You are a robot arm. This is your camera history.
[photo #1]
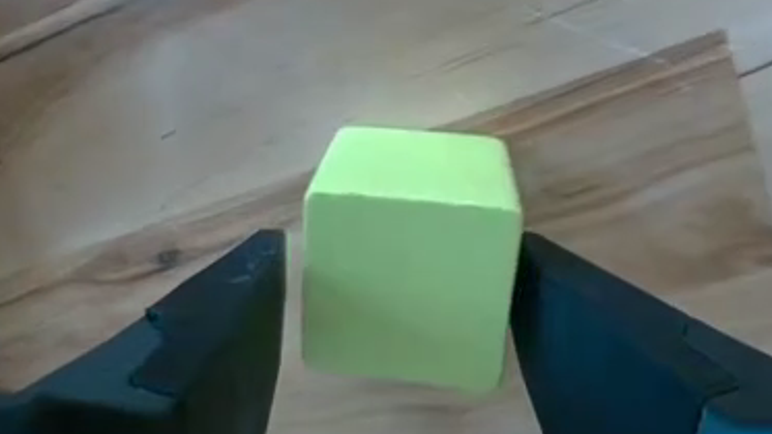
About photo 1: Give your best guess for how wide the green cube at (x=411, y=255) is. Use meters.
0.03 m
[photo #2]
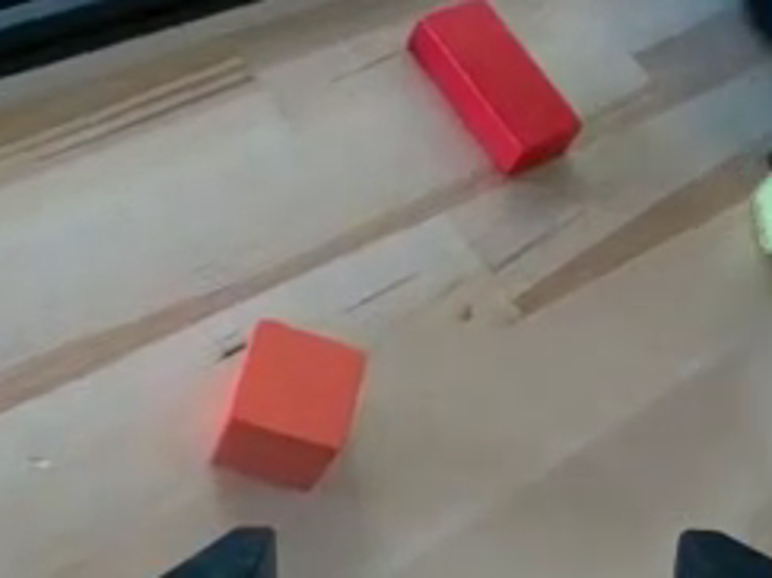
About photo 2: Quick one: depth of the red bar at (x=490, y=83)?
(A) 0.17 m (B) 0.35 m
(B)
